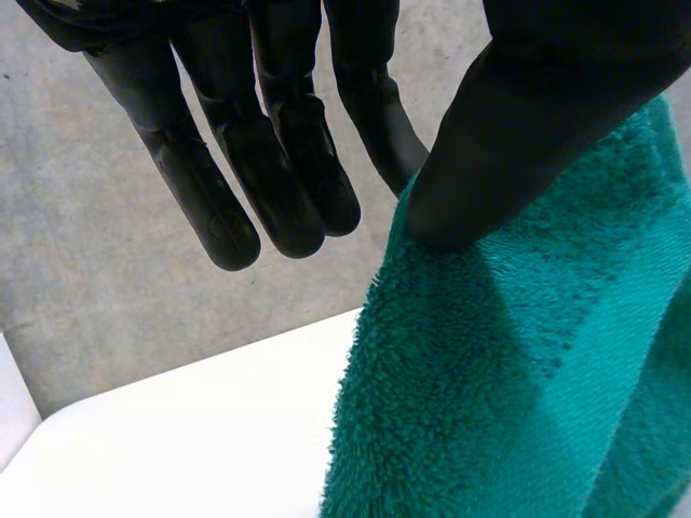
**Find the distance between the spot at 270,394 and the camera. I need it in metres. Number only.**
0.521

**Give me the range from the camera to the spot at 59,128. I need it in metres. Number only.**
0.590

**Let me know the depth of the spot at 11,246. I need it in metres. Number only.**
0.595

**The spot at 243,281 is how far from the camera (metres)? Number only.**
0.696

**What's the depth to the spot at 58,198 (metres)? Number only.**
0.601

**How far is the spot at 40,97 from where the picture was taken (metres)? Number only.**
0.579

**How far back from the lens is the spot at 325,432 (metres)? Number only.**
0.418

